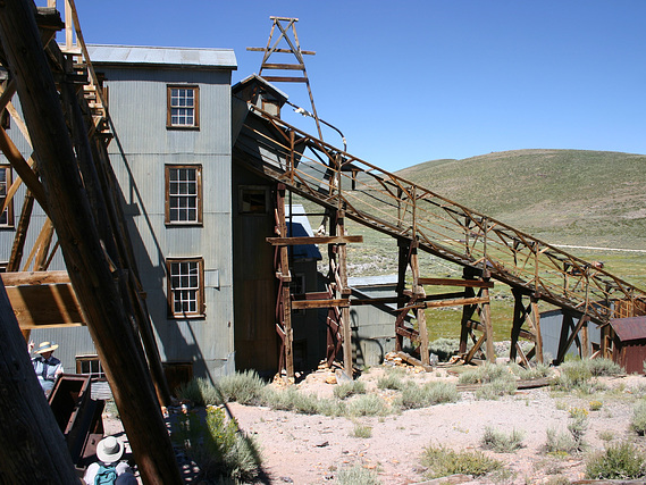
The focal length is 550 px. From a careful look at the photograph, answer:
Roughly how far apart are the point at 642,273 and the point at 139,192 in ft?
134

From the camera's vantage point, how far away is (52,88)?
3919mm

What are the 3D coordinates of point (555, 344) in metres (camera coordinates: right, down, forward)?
(9.46, 4.15, 22.19)

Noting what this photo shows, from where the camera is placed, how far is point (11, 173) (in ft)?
47.5

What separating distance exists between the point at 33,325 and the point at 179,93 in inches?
436

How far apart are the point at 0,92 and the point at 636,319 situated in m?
18.4

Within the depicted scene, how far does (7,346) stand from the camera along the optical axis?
85.3 inches

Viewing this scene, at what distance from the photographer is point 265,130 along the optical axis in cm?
1715

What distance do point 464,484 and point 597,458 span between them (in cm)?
204

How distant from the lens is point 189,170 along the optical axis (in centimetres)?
1536

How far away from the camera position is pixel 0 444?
210 cm

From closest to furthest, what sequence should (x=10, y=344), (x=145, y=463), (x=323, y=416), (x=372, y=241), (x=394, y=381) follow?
1. (x=10, y=344)
2. (x=145, y=463)
3. (x=323, y=416)
4. (x=394, y=381)
5. (x=372, y=241)

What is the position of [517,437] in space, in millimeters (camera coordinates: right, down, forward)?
(3472, 3492, 9778)

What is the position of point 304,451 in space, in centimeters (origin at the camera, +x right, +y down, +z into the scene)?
(-33, 380, 1004)

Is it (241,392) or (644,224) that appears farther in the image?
(644,224)

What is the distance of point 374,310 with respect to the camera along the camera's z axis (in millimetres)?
20448

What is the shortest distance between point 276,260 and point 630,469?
11298 mm

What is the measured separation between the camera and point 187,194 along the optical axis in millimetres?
15296

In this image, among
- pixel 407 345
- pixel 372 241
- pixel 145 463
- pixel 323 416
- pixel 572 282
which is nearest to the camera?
pixel 145 463

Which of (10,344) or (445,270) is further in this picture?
(445,270)

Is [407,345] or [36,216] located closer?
[36,216]

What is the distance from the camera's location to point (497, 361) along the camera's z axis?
19851 millimetres

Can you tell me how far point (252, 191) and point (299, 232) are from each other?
5210mm
